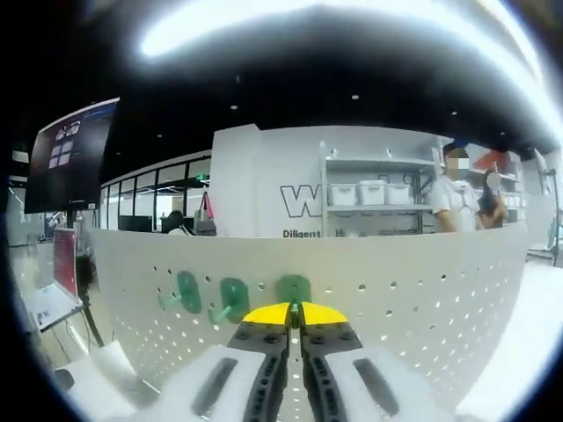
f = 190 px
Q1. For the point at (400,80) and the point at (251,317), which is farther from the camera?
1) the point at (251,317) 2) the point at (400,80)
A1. 2

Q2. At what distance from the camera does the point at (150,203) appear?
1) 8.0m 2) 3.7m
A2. 2

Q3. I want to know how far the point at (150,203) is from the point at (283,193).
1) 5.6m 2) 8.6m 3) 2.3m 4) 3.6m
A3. 4

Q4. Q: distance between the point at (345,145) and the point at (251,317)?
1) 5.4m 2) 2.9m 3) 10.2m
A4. 2

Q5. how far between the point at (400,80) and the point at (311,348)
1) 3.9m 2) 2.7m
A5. 2

